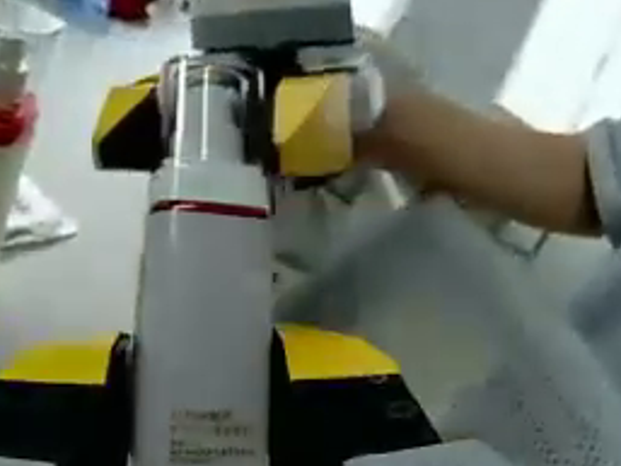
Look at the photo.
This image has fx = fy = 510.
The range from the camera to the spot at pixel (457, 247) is 11.1 inches.
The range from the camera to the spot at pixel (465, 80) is 90.7 inches.
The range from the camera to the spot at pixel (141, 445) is 3.7 inches.
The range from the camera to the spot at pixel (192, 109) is 4.5 inches.
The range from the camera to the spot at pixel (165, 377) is 3.8 inches.
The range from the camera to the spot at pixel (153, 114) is 5.5 inches.
